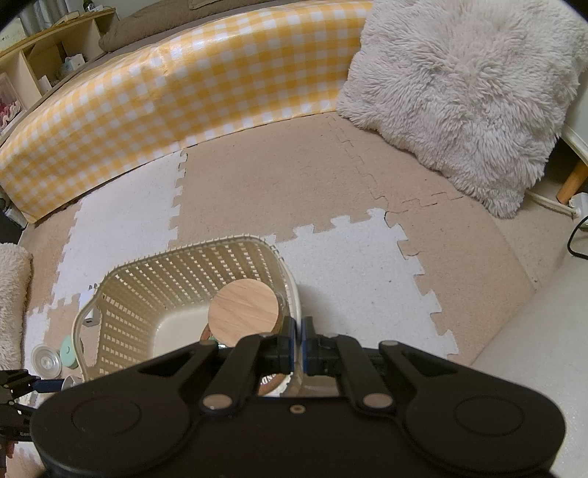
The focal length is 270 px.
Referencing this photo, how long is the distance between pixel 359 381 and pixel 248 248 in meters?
0.177

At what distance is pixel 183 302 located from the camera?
280mm

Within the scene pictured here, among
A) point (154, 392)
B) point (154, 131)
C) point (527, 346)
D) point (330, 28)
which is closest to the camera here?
point (154, 392)

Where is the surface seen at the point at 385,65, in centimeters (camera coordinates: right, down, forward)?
(12.4, -27.7, 31.5)

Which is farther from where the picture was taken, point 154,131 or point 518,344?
point 154,131

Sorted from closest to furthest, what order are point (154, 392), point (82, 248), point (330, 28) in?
point (154, 392) → point (330, 28) → point (82, 248)

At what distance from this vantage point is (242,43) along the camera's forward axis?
331mm

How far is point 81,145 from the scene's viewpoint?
1.254 ft

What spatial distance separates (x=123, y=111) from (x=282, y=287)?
43.3cm

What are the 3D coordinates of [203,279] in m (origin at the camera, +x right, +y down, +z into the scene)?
(-0.095, 0.024, 0.255)

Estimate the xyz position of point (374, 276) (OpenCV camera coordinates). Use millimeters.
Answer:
(80, 24, 287)

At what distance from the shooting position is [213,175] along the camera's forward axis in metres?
0.423

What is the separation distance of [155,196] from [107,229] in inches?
4.45

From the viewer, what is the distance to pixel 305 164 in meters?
0.403

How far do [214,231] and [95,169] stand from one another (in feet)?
1.238

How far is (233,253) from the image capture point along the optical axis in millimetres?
231

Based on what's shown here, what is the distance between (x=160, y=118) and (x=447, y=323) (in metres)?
0.546

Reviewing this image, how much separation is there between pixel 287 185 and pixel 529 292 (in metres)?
0.359

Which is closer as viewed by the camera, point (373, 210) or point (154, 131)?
point (373, 210)

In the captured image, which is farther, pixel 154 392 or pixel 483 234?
pixel 483 234

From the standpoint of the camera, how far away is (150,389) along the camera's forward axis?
5.3 centimetres

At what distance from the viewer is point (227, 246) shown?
223mm

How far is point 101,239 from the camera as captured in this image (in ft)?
1.283
